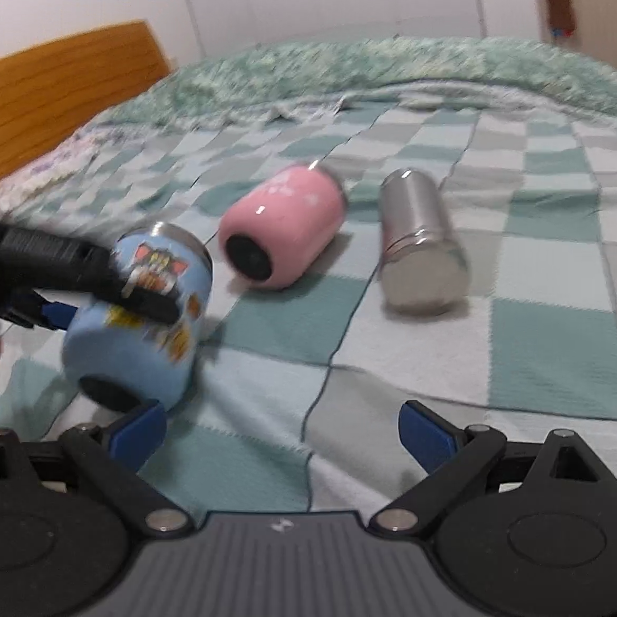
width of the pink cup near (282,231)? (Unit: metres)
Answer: ~0.079 m
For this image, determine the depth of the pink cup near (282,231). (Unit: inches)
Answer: ~11.5 in
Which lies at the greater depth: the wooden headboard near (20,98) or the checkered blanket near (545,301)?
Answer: the wooden headboard
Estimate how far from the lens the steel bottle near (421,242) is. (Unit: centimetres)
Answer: ~24.1 cm
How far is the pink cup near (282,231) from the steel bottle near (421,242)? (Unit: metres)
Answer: ~0.104 m
